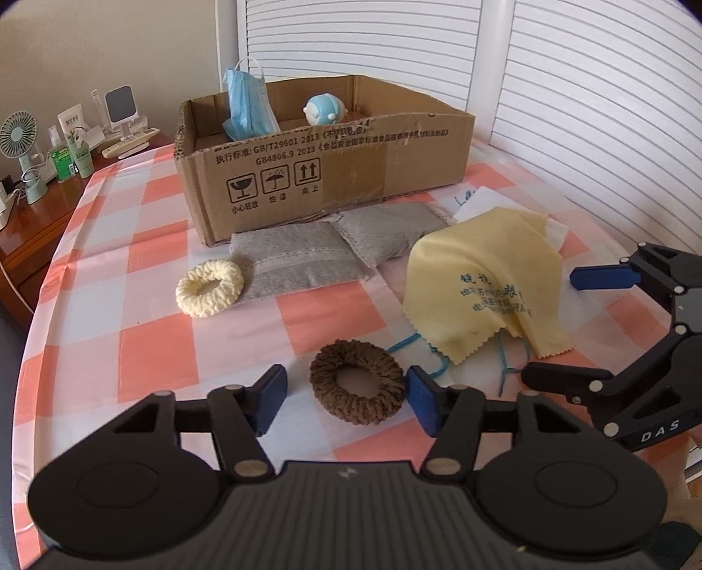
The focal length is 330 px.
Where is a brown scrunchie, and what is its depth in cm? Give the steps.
Location: (356, 381)
Endpoints: (313, 360), (401, 404)
Apparent size = sqrt((401 - 313)**2 + (404 - 360)**2) = 98 px
Real size ~ 4.6 cm
Distance = focal length * real size / apparent size = 330 * 4.6 / 98 = 15.5 cm
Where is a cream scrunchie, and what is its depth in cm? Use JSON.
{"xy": [209, 286], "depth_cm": 19.3}
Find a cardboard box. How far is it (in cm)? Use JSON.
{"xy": [351, 175], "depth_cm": 24.2}
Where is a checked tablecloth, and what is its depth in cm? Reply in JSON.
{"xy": [145, 351], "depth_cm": 17.1}
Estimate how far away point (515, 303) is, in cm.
17.7
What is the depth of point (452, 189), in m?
0.301
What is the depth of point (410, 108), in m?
0.329
